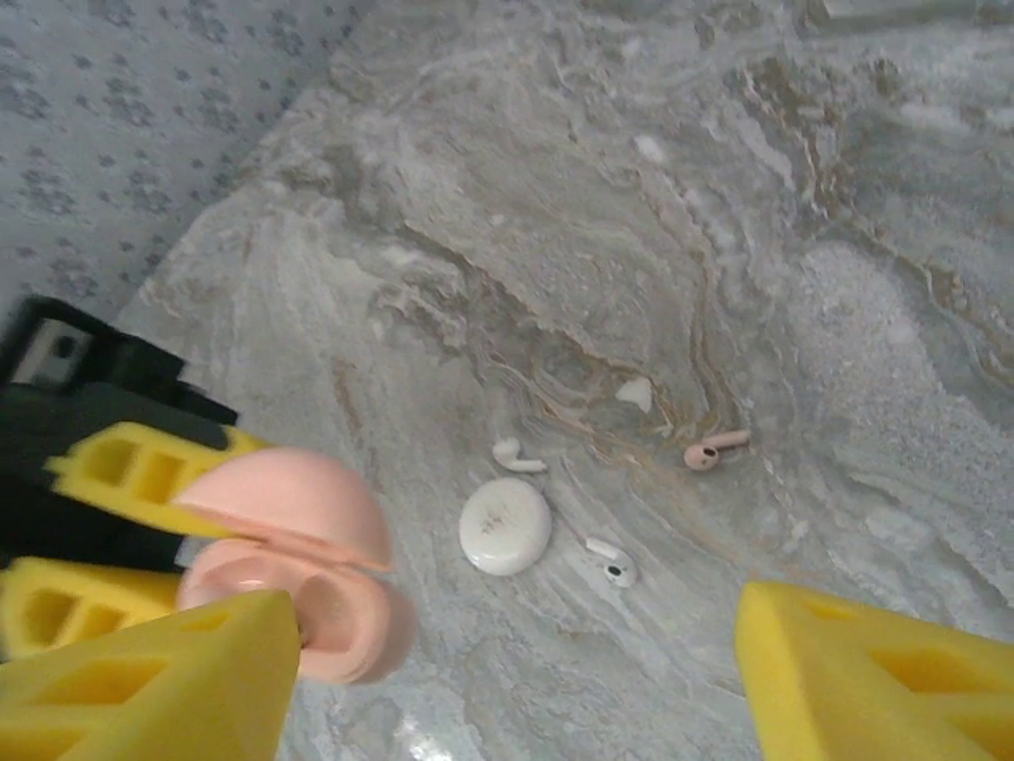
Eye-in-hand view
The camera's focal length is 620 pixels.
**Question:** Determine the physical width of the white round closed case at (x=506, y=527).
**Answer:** Best guess: 2.0 inches.

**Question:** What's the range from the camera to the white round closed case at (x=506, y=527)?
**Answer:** It's about 12.2 inches away.

